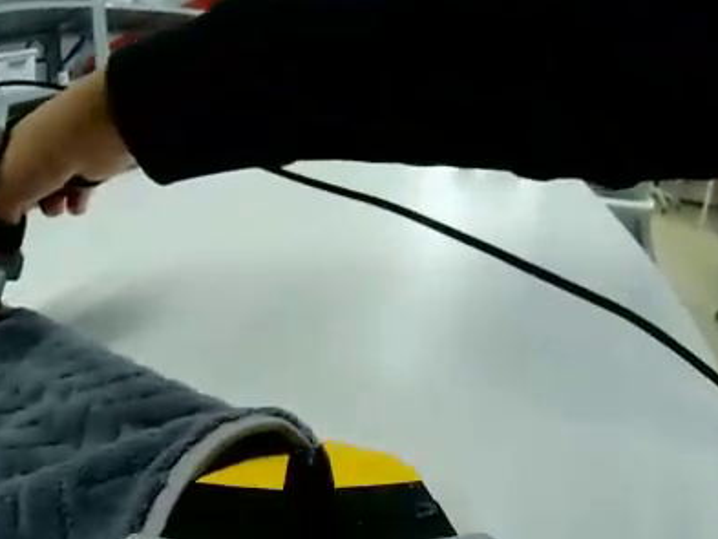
- Could you estimate how far the white table near (444, 366) is from the camera? Answer in a sentence.
- The white table near (444, 366) sits 0.19 m from the camera.
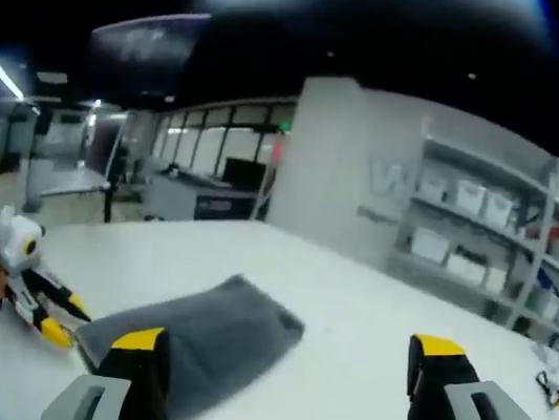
- Could you estimate how far the white table near (351, 392) is from the camera? Answer in a sentence.
- The white table near (351, 392) sits 0.23 m from the camera.
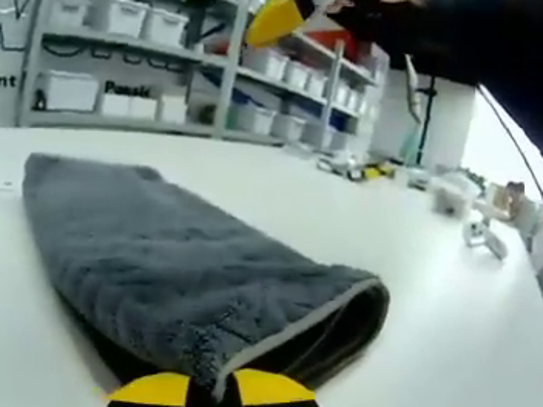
- Could you estimate how far the surface at (26, 195) is from the camera? Answer in a sentence.
- The surface at (26, 195) sits 0.27 m from the camera.
